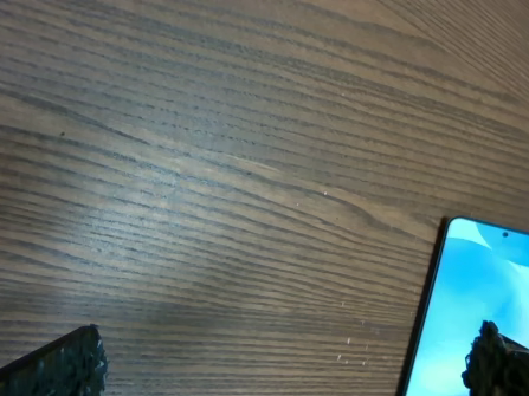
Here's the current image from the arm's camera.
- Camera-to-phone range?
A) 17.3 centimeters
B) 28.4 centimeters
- B
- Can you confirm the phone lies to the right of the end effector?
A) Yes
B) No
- A
